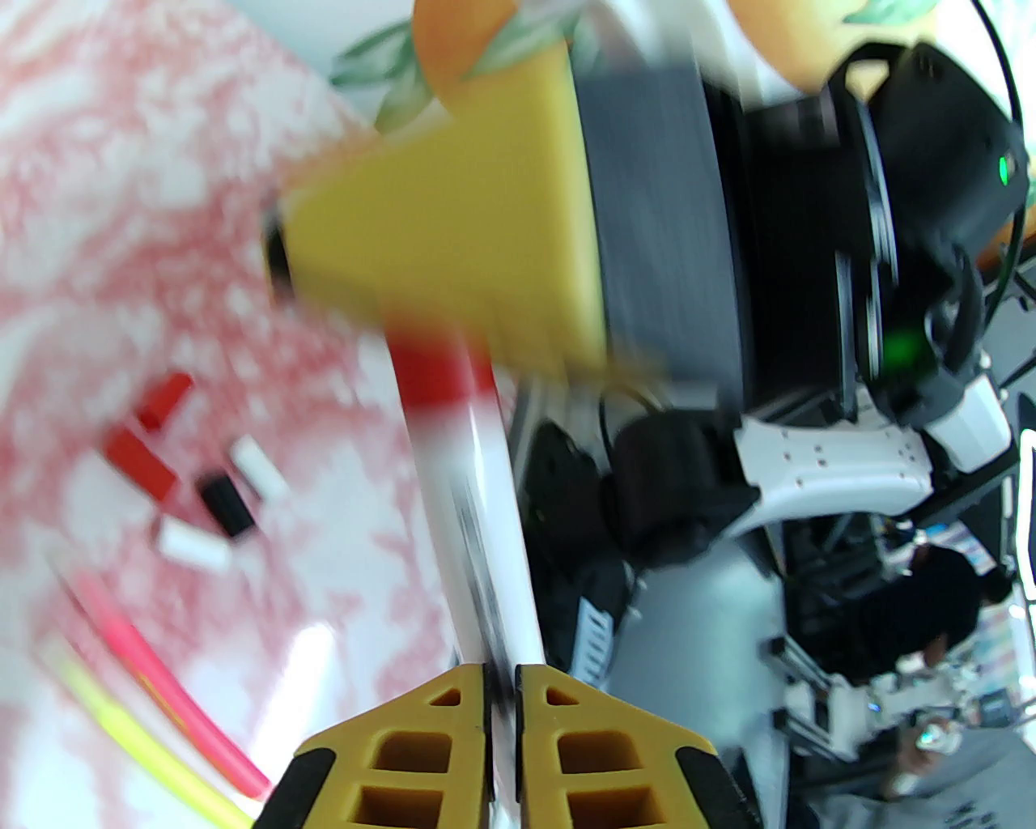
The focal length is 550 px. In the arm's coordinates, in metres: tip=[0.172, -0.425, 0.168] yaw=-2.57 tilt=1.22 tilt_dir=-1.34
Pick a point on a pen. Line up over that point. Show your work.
Pen: at (494, 501)
Going straight down, the gripper lands at: (217, 687)
Offset right in the image ≈ -0.015 m (measured in the arm's xy plane; from this camera angle, the point appears right of the landing spot)
Offset up in the image ≈ 0.021 m
Image right, in the arm's axes = (cos(yaw), sin(yaw)) = (cos(-2.57), sin(-2.57)) = (-0.841, -0.541)
Image up, in the arm's axes = (-sin(yaw), cos(yaw)) = (0.541, -0.841)
Move = offset right · image right + offset up · image up = -0.015 · (-0.841, -0.541) + 0.021 · (0.541, -0.841) = (0.024, -0.010) m
Target = tip + move = (0.172, -0.425) + (0.024, -0.010) = (0.196, -0.435) m
Distance to move = √(0.024² + (-0.010)²) = 0.026 m
Already lined up (within 0.02 m)? 0.026 ≥ 0.02, so no
